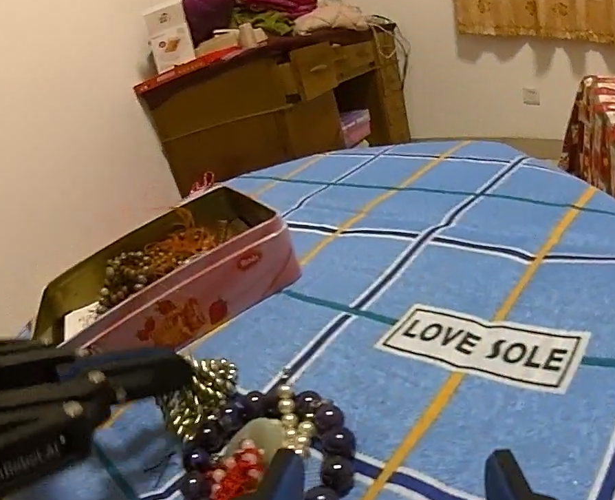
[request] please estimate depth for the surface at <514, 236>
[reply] ~0.246 meters.
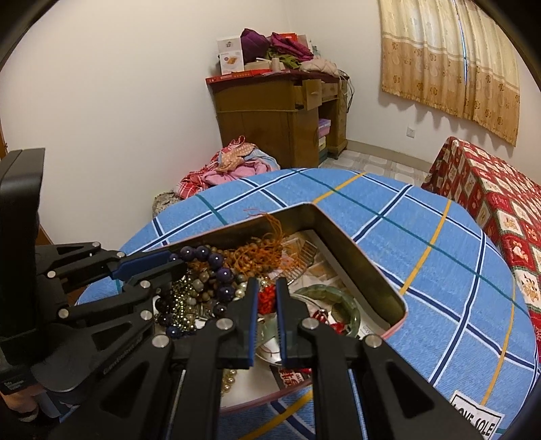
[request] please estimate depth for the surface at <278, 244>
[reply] ~0.200 meters.
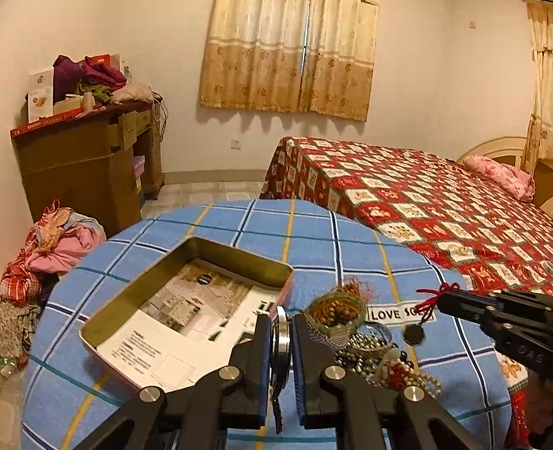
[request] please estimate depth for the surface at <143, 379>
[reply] ~0.183 meters.
